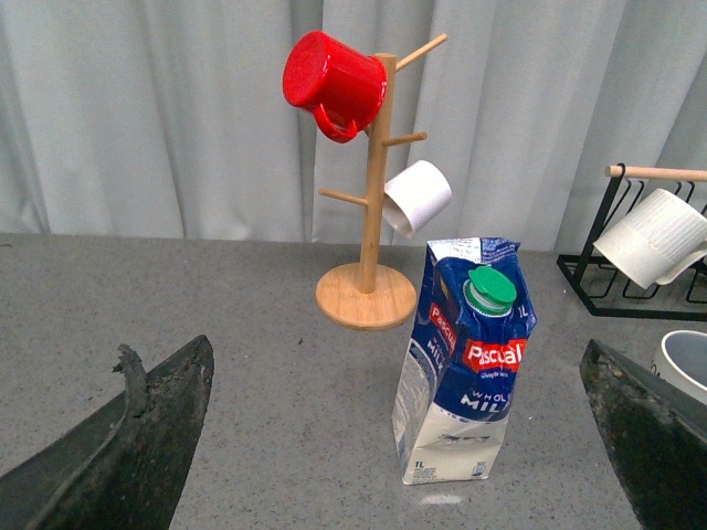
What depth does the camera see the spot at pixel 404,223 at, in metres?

~0.539 metres

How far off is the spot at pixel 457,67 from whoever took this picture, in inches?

~21.2 inches

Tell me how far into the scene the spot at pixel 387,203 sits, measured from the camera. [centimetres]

~53.7 centimetres

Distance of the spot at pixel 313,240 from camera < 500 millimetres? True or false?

false

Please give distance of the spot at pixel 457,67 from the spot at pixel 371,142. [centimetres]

~18.1 centimetres

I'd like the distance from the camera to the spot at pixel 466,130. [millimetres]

~589 millimetres

